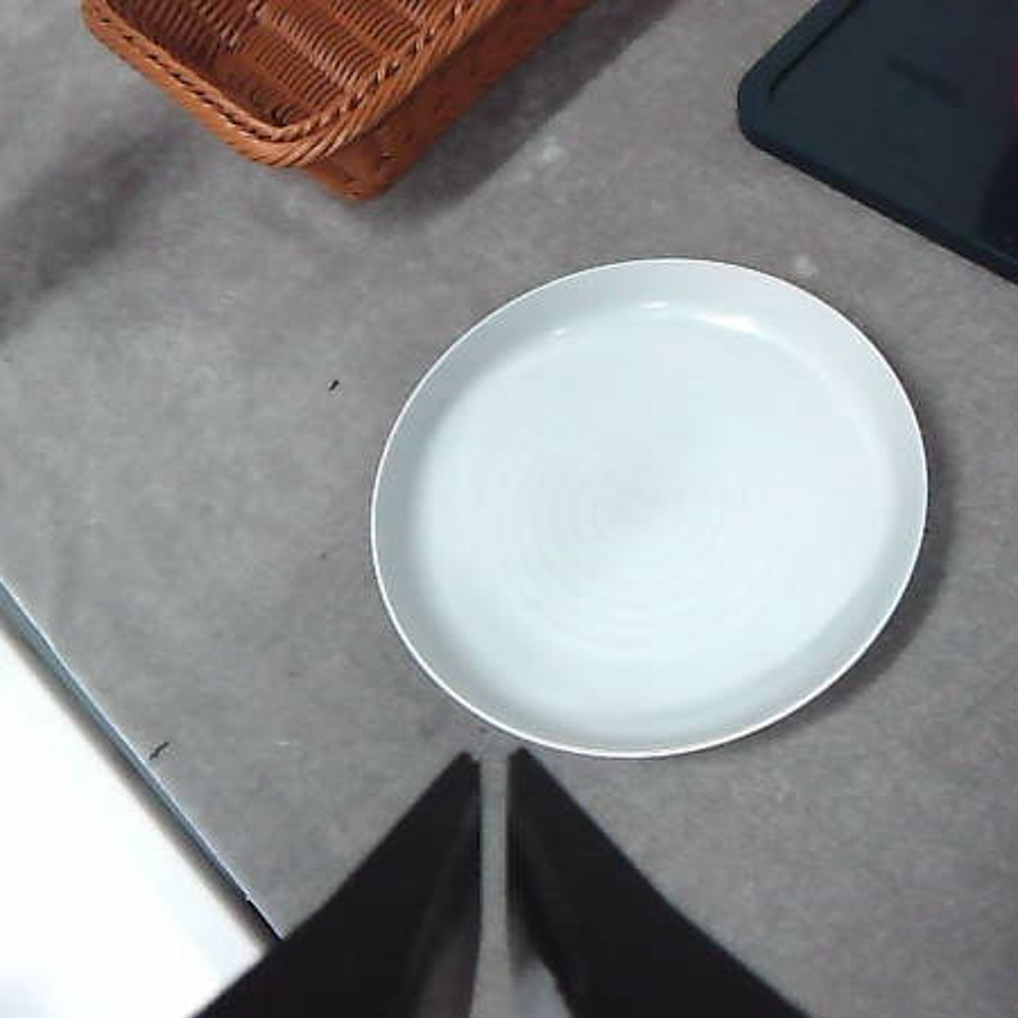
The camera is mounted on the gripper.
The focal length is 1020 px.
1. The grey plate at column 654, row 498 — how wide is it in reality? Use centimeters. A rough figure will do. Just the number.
19
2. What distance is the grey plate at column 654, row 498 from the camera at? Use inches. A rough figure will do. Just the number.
14
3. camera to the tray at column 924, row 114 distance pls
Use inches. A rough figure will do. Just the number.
15
